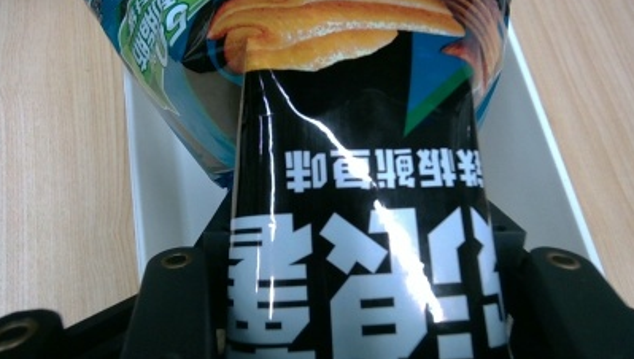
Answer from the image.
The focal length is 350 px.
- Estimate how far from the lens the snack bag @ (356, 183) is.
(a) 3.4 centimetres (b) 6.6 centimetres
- b
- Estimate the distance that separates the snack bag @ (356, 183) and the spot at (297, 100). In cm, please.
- 2.0 centimetres
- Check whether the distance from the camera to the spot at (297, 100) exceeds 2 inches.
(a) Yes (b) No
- a
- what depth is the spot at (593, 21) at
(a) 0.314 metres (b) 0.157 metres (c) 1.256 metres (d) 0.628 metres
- a
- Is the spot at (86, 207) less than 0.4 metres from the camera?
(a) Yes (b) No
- a
